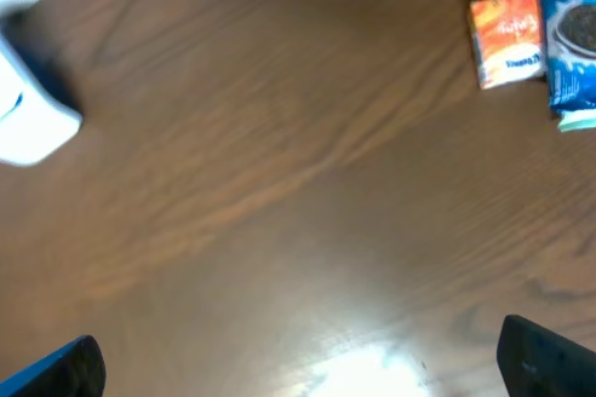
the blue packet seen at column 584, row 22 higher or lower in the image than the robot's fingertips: Higher
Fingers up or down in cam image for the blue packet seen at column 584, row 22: Up
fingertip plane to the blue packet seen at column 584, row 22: 10.6 in
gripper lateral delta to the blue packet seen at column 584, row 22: 9.0 in to the right
